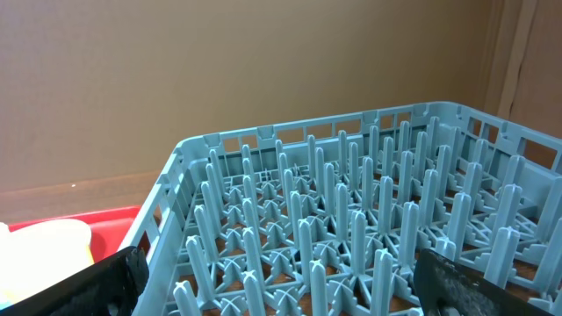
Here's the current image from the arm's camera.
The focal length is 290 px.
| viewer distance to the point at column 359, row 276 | 287 mm |
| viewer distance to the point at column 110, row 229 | 476 mm |
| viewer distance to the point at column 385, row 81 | 602 mm |
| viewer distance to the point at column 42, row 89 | 528 mm |
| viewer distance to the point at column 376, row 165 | 493 mm |
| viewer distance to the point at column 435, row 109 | 507 mm |
